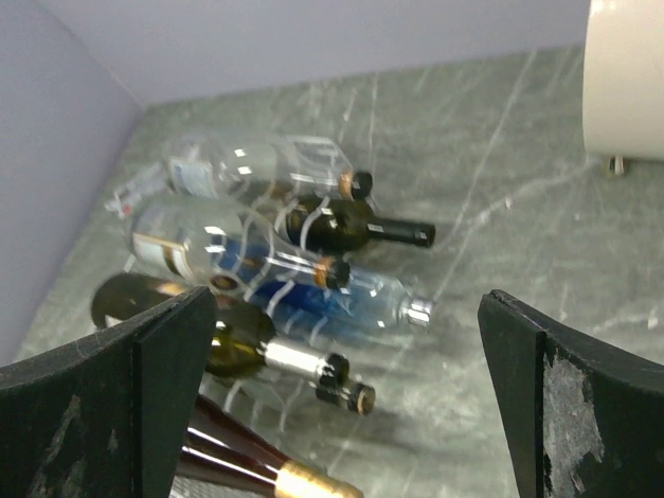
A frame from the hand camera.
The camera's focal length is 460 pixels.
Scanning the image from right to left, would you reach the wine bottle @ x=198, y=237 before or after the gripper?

after

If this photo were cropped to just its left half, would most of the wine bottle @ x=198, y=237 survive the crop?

yes

